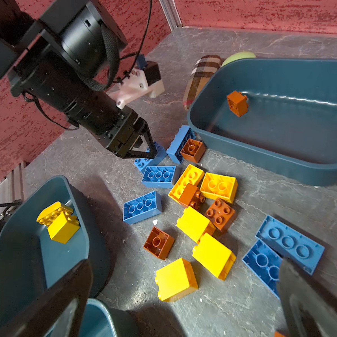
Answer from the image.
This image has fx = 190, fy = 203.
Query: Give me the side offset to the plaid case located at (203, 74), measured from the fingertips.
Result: 5.3 cm right.
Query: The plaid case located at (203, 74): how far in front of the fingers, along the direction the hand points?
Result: 39.4 cm.
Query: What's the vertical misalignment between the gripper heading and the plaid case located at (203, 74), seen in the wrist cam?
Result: 6.0 cm up.
